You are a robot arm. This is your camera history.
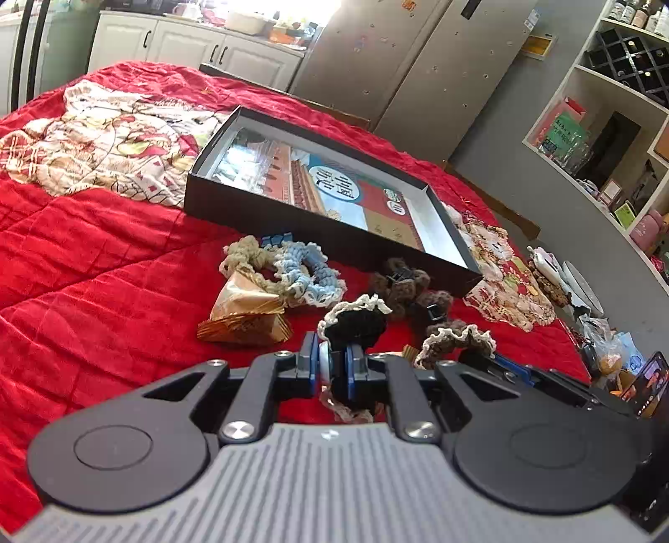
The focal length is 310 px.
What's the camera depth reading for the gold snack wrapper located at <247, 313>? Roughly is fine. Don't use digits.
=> seventeen centimetres
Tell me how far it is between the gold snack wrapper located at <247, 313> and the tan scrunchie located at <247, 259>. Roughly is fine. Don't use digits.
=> six centimetres
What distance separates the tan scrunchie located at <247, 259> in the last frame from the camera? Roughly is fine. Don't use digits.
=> twenty-two centimetres
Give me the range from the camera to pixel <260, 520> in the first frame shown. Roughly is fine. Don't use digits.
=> three centimetres
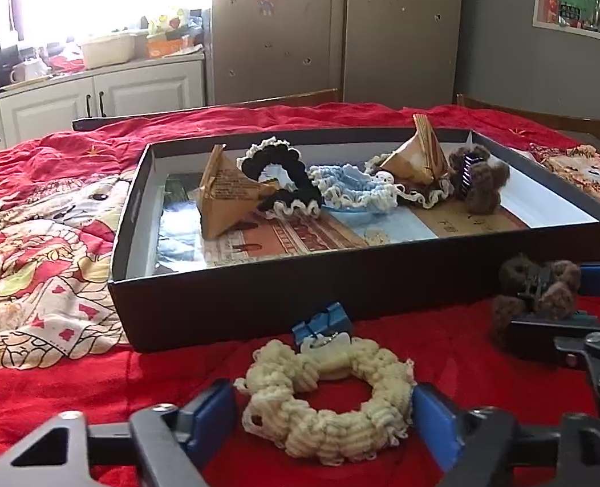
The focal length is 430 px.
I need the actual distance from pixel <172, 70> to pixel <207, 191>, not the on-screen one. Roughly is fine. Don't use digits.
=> one hundred fifty-five centimetres
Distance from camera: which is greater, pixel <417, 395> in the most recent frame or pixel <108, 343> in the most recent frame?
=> pixel <108, 343> in the most recent frame
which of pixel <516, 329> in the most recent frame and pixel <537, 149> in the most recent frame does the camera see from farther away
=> pixel <537, 149> in the most recent frame
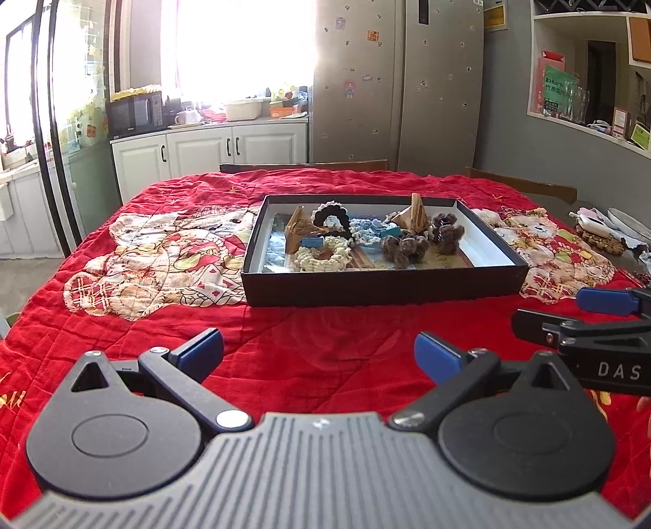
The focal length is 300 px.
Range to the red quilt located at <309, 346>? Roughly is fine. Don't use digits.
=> twenty-five centimetres
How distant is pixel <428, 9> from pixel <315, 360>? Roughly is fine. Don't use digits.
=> one hundred sixty-seven centimetres
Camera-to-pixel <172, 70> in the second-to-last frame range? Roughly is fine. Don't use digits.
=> one hundred fifty-seven centimetres
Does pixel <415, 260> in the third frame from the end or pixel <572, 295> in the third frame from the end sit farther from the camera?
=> pixel <572, 295> in the third frame from the end
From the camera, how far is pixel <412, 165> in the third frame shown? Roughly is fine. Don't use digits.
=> one hundred fifty-one centimetres
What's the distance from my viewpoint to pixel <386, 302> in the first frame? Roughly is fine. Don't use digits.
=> twenty-six centimetres
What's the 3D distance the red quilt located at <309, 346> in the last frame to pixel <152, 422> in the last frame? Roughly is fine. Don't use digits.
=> twenty-one centimetres
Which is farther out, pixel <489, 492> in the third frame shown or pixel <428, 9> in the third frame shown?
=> pixel <428, 9> in the third frame shown
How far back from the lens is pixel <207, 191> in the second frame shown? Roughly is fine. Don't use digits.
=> twenty-six centimetres
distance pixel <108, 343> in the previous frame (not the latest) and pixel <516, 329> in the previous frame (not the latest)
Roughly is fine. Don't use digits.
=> nineteen centimetres
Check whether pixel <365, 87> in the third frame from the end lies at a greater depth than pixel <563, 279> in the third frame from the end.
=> yes
